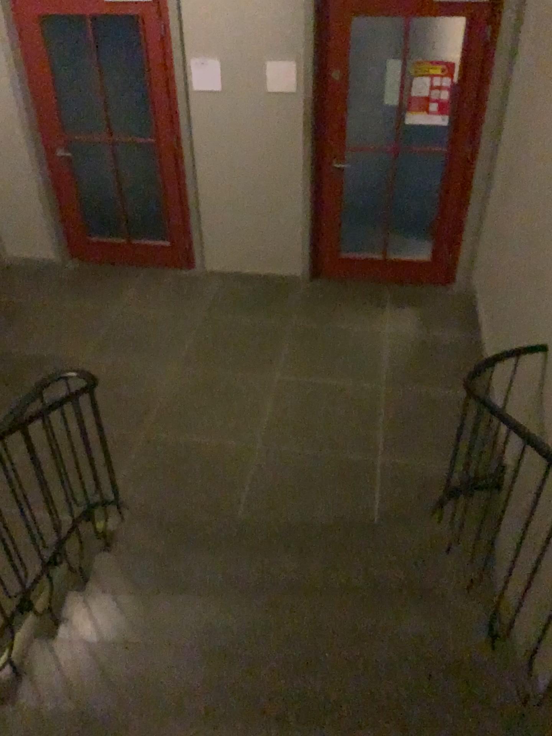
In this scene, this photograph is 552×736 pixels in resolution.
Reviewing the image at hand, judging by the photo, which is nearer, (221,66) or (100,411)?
(100,411)

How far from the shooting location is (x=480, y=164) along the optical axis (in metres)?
4.49

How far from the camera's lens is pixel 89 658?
2064 millimetres

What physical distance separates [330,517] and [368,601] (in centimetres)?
73

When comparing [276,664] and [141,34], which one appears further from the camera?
[141,34]

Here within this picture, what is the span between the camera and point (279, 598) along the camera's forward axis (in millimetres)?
2447

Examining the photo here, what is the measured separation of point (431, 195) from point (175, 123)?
2021 mm

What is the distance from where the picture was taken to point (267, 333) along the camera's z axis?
4.63 m

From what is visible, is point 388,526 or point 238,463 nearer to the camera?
point 388,526

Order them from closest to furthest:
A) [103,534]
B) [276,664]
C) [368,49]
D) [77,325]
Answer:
[276,664] → [103,534] → [368,49] → [77,325]

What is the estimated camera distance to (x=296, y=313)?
15.9 feet

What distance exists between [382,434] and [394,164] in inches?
83.9

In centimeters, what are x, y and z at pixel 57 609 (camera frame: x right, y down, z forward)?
(-82, 94, 233)

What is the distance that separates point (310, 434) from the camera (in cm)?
378

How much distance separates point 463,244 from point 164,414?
266 centimetres

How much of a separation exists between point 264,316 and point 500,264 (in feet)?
5.84

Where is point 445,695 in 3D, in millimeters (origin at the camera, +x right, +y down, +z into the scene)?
(539, 1060, 1951)

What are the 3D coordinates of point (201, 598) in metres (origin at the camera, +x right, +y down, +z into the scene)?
(-0.29, 0.94, 2.45)

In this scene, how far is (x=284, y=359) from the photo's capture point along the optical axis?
438 cm

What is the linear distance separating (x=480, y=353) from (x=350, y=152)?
1.79m

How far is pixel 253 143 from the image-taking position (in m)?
4.67

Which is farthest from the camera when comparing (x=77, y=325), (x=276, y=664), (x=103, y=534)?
(x=77, y=325)

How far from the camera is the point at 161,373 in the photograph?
13.9 feet
